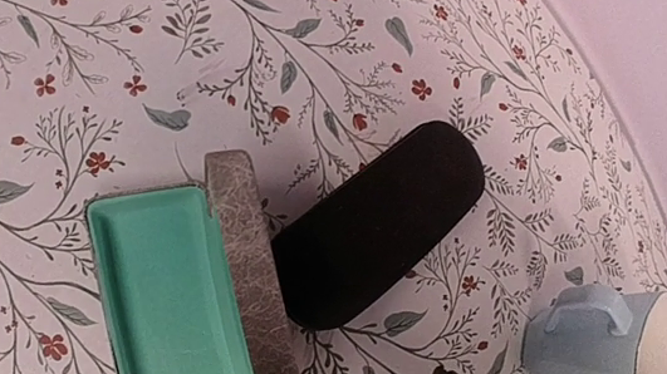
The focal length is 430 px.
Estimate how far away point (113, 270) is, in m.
0.210
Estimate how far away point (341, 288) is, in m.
0.211
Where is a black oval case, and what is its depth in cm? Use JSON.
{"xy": [381, 222], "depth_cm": 22.2}
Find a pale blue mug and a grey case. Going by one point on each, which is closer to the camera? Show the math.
Pale blue mug: pixel (607, 347), depth ~ 19.2 cm
Grey case: pixel (260, 310), depth ~ 14.8 cm
Compare the depths: 14.8 < 19.2
Closer: grey case
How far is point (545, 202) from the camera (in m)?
0.310
